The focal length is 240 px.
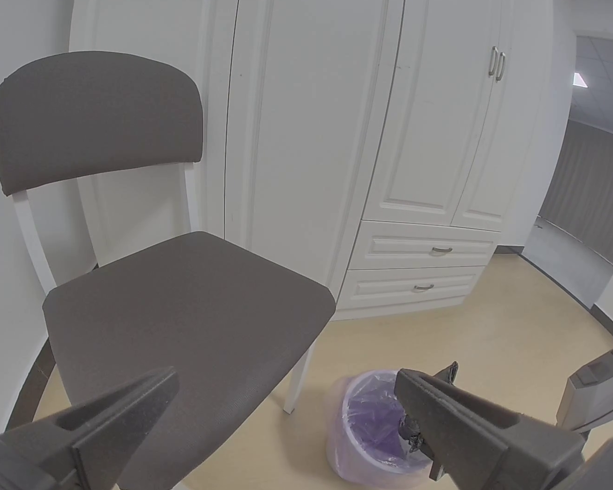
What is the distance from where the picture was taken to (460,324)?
103.2 cm

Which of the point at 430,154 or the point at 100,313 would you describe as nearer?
the point at 100,313

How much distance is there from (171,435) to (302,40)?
0.713m

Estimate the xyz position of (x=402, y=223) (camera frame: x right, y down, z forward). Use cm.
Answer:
(32.0, -7.3, 77.4)

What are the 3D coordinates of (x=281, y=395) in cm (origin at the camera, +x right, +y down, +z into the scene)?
(-6.8, 44.2, 62.9)

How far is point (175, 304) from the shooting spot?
0.308 meters

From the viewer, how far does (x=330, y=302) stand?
38.9 centimetres

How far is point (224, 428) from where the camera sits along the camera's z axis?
188 millimetres

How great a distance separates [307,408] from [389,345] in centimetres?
42.4

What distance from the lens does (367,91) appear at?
1.780 ft

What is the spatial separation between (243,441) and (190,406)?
45.1cm

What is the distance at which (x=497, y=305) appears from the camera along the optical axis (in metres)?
1.220

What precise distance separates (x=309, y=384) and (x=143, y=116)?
0.806m

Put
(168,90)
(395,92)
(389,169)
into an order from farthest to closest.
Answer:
(389,169), (395,92), (168,90)

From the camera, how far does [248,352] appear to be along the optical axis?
26.7cm

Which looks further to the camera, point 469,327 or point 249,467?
point 469,327

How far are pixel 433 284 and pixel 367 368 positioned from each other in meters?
0.479

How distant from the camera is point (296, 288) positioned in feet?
1.293

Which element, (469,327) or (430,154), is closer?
(430,154)

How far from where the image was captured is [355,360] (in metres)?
0.789

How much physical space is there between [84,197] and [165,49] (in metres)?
0.418

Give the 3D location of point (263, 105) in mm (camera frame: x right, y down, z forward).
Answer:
(-95, -324, 502)

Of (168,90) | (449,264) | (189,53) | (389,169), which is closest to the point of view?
(168,90)
